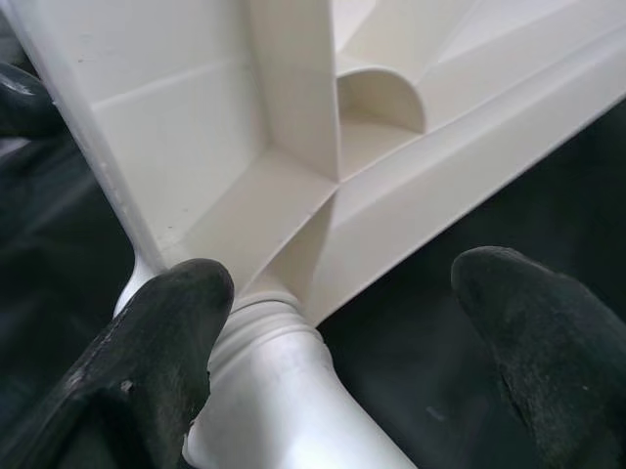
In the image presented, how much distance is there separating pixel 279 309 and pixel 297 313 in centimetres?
1.0

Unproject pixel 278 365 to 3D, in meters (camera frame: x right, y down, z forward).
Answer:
(-0.010, 0.040, 0.113)

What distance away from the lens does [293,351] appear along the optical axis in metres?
0.12

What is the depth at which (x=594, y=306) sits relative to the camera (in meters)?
0.07

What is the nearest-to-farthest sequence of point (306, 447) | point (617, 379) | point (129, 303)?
point (617, 379)
point (129, 303)
point (306, 447)

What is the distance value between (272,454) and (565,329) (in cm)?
7.7

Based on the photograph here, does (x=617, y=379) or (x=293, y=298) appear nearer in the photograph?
(x=617, y=379)

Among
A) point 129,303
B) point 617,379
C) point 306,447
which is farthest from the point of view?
point 306,447

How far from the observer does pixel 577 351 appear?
62 millimetres

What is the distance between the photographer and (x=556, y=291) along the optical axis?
0.239 feet

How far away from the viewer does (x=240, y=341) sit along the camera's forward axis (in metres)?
0.11

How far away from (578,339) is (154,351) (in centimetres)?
6.9

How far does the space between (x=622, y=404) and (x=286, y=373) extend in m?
0.08

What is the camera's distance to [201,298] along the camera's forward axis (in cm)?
7.9

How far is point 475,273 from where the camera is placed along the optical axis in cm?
9.0

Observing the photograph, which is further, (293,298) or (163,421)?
(293,298)

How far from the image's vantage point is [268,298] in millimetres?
122

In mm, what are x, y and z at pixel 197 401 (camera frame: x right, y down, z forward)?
(-22, 33, 75)

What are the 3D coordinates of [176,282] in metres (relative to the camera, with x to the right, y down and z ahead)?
(-0.026, 0.011, 0.075)

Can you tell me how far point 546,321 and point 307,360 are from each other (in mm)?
71

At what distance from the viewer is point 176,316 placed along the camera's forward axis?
0.07 m

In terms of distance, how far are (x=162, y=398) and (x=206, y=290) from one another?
0.02 metres

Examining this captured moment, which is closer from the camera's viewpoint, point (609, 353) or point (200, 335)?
point (609, 353)
